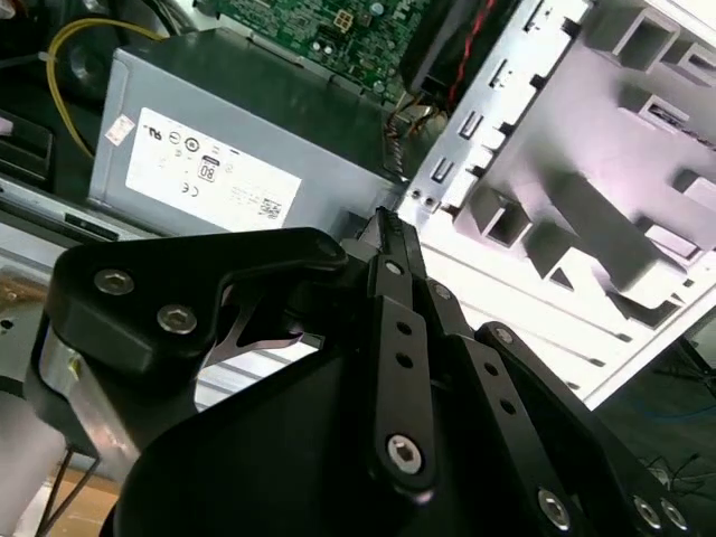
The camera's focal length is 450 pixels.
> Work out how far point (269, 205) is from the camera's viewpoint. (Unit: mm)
Approximately 220 mm
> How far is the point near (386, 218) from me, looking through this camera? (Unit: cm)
Approximately 16.2 cm
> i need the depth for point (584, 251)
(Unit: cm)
Approximately 35.9 cm
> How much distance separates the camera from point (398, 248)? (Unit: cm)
Approximately 14.4 cm
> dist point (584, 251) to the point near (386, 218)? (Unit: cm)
Approximately 26.4 cm
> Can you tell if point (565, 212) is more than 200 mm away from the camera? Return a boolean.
True
